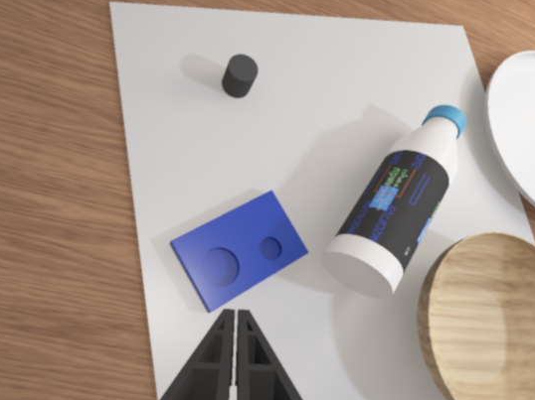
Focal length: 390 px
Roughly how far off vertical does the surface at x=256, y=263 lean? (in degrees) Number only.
90
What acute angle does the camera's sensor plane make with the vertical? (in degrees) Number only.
63
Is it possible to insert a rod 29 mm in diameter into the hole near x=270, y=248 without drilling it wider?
No.
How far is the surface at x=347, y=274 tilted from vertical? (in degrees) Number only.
0
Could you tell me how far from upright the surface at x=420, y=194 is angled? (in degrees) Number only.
89
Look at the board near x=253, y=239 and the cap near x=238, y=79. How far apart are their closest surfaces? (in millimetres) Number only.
78
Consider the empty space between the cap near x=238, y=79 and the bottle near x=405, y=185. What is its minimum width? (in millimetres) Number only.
112
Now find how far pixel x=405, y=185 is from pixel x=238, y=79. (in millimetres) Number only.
137
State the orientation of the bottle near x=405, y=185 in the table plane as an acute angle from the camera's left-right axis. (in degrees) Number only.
55
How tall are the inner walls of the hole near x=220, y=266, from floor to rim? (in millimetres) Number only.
5
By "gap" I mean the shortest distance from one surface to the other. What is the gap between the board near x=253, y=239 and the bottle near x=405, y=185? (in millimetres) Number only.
10
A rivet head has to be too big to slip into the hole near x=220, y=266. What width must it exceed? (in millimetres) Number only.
26
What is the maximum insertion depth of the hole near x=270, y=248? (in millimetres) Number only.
5
